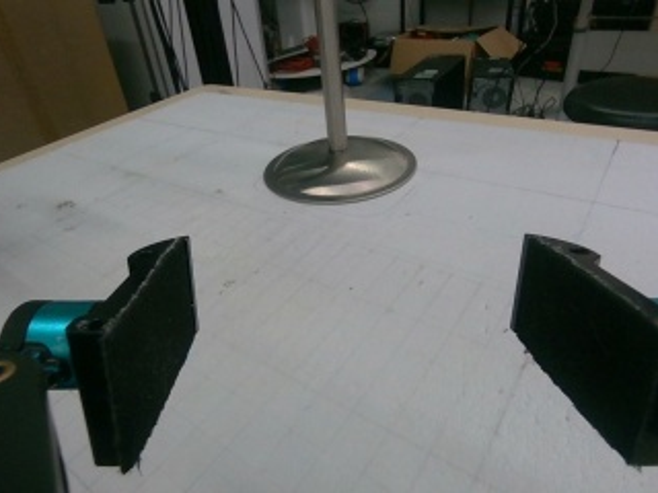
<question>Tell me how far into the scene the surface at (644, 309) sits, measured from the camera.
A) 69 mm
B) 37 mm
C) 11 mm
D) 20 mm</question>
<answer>A</answer>
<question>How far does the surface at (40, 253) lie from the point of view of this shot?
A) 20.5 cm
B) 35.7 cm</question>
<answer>B</answer>
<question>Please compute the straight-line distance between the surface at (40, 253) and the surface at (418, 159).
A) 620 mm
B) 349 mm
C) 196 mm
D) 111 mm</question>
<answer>B</answer>
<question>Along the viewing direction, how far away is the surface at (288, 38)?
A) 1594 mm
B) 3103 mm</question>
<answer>B</answer>
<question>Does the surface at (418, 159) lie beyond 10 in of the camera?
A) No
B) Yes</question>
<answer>B</answer>
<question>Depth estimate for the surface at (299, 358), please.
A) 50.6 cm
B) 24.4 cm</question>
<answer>B</answer>
